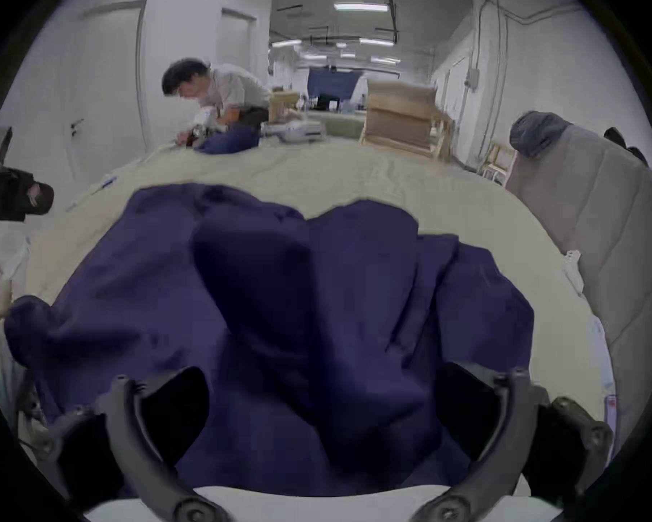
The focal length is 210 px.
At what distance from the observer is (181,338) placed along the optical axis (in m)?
0.130

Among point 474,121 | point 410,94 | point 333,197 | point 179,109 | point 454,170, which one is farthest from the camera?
point 474,121

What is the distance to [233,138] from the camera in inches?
20.67

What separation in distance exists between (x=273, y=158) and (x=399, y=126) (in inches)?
35.40

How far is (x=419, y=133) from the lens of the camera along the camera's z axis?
95.9 centimetres

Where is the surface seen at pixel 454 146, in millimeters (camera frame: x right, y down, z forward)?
(2557, -2276, 3183)

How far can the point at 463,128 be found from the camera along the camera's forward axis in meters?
2.661

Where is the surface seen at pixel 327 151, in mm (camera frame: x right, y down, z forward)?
(7, -342, 584)

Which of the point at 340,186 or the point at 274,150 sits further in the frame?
the point at 274,150

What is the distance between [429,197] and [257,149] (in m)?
0.526

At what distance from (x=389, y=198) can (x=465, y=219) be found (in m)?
0.159

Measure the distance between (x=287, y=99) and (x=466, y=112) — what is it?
3519 millimetres

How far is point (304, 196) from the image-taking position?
0.326m

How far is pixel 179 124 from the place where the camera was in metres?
1.619

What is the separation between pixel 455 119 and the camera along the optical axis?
305.7 cm

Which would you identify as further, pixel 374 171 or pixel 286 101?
pixel 286 101

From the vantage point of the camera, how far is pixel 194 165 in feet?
1.567

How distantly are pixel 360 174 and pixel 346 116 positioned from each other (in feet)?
5.789

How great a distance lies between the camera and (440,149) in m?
1.012

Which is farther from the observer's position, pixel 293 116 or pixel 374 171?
pixel 293 116

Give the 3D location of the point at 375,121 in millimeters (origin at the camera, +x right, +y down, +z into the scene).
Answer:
(305, -852, 1049)

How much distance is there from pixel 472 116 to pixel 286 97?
3240 mm

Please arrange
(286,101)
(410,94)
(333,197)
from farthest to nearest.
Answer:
(286,101) > (410,94) > (333,197)
